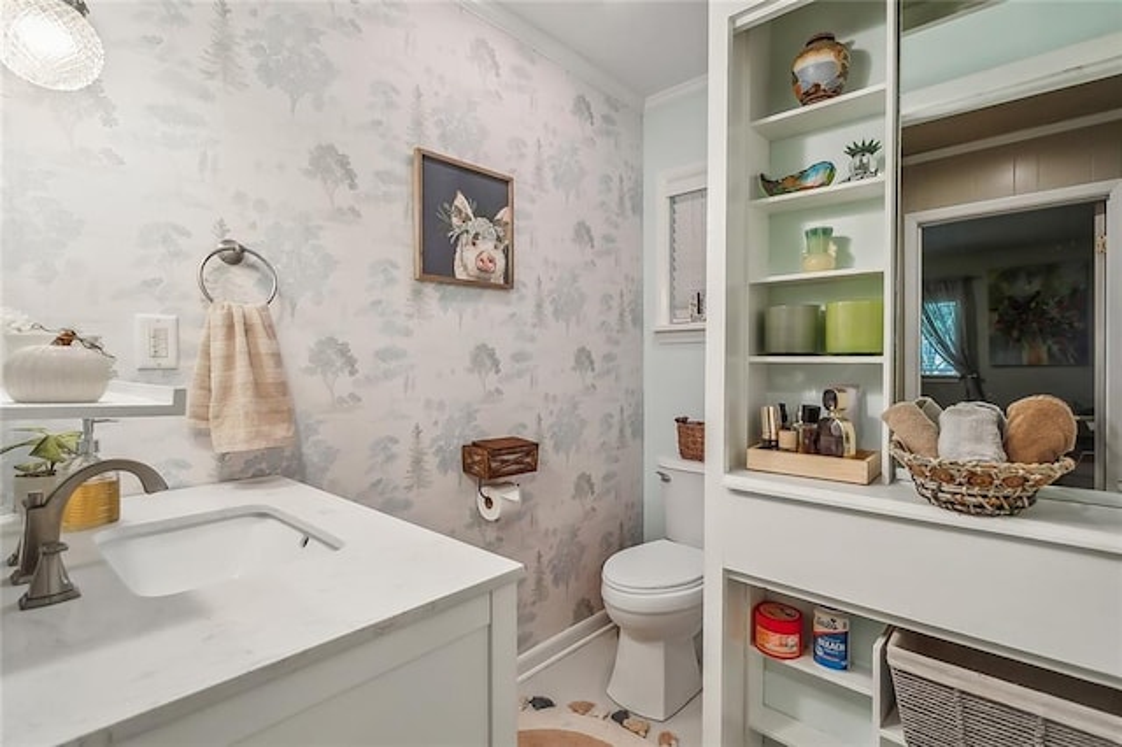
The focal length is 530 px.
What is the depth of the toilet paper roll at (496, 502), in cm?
179.7
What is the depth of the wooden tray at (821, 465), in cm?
142.5
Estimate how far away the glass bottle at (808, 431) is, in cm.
150.6
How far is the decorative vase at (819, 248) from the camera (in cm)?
154.6
